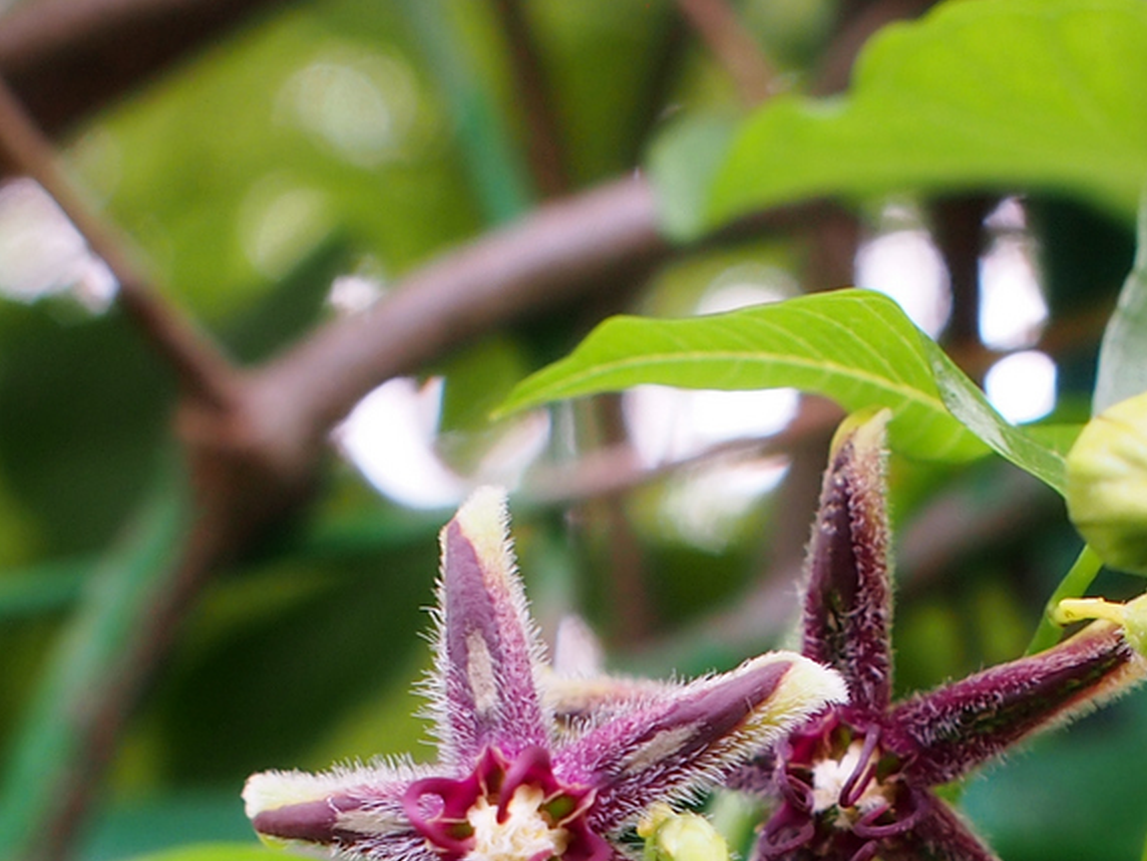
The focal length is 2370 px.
<question>What distance separates the small green leaflet located at [809, 360] from the camera (inches)?</question>
<answer>4.0</answer>
<question>Compute the depth of the purple star-shaped flower located at [899, 765] in camera coordinates. [inches]</question>
<answer>4.0</answer>
